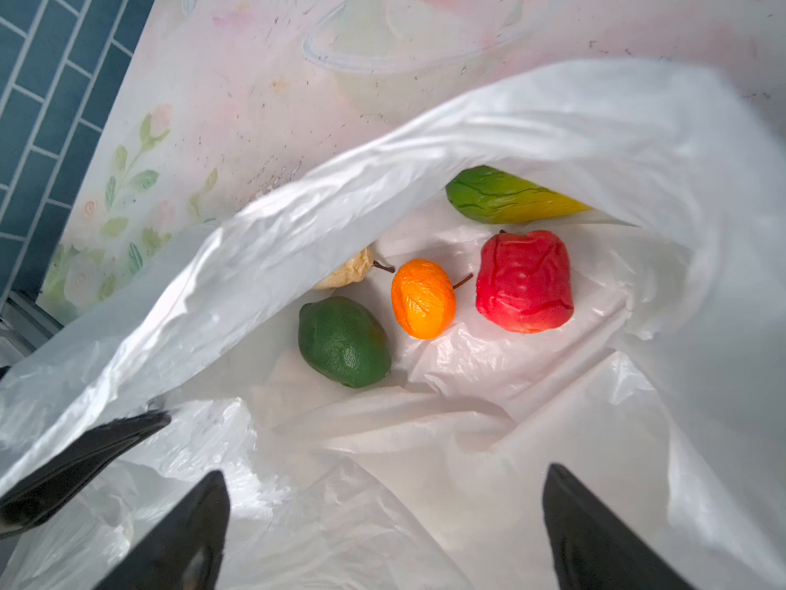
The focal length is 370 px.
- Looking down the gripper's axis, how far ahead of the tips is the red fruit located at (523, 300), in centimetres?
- 16.4 cm.
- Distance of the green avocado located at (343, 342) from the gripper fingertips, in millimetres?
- 204 mm.
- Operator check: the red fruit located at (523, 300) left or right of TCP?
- Right.
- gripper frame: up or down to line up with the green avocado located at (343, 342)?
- Down.
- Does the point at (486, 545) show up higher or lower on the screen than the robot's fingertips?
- Lower.
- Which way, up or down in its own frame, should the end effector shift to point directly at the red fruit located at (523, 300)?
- Down.
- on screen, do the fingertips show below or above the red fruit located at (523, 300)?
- Below.
